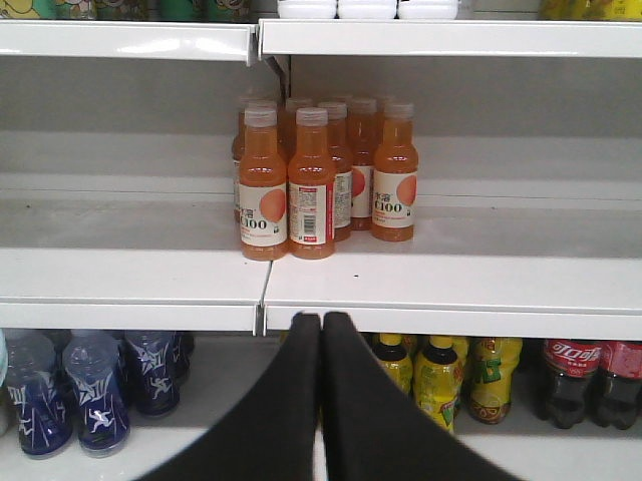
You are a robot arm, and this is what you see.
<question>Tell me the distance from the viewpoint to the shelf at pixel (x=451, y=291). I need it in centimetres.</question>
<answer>59.6</answer>
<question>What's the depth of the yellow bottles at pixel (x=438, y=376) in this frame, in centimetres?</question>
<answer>67.1</answer>
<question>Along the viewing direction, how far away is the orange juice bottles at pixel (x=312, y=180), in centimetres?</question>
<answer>63.1</answer>
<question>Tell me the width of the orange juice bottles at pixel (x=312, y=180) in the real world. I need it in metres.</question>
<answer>0.058</answer>
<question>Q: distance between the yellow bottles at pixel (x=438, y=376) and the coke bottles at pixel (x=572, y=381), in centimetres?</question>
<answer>23.4</answer>
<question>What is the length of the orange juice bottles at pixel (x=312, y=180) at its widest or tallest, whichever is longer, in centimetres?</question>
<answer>19.9</answer>
